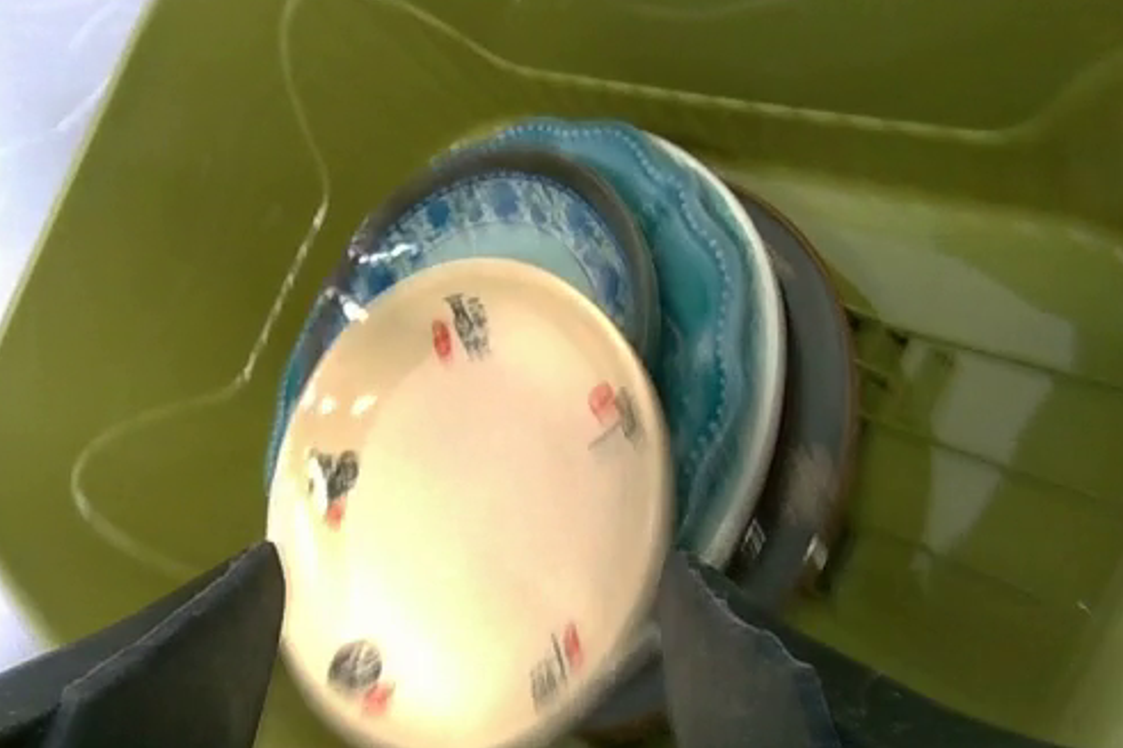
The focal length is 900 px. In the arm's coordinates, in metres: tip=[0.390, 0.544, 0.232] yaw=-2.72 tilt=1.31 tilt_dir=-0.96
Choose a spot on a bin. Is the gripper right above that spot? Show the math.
Bin: at (986, 99)
Where the gripper would land: (693, 649)
Offset right in the picture ≈ 0.085 m
Offset up in the picture ≈ 0.144 m
Picture right, in the arm's axes = (cos(yaw), sin(yaw)) = (cos(-2.72), sin(-2.72)) = (-0.912, -0.409)
Picture up, in the arm's axes = (-sin(yaw), cos(yaw)) = (0.409, -0.912)
Move = offset right · picture right + offset up · picture up = 0.085 · (-0.912, -0.409) + 0.144 · (0.409, -0.912) = (-0.019, -0.166) m
Goal = tip + move = (0.390, 0.544) + (-0.019, -0.166) = (0.371, 0.378) m
Length of the move = √((-0.019)² + (-0.166)²) = 0.167 m
Lined up (within 0.02 m)? 0.167 ≥ 0.02, so no
